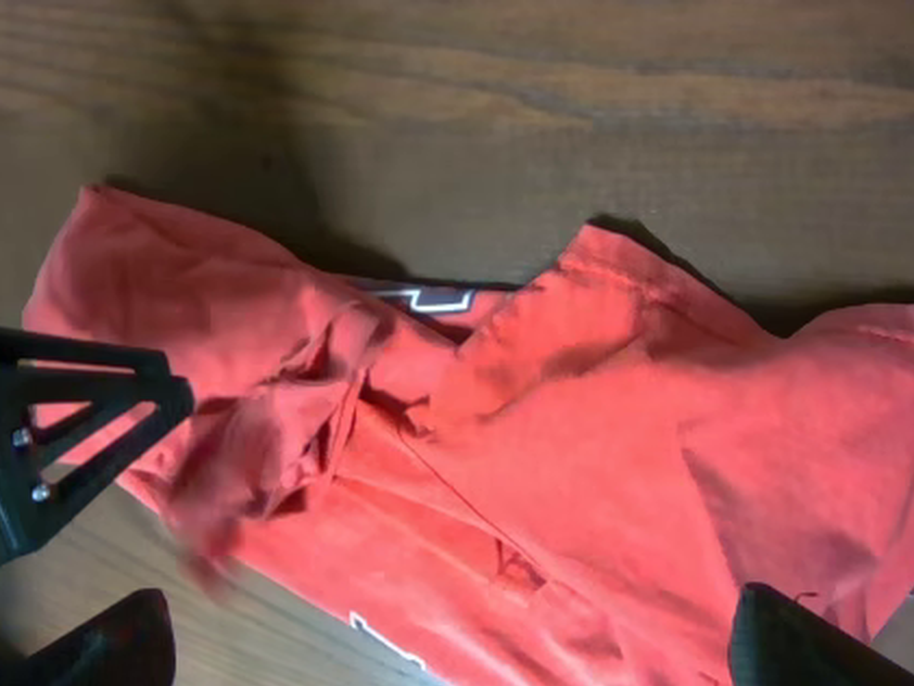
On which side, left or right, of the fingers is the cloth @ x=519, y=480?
right
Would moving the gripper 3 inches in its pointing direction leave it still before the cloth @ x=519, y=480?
yes
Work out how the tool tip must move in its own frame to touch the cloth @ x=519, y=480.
1.1 inches right, then 3.2 inches down, then 6.7 inches forward
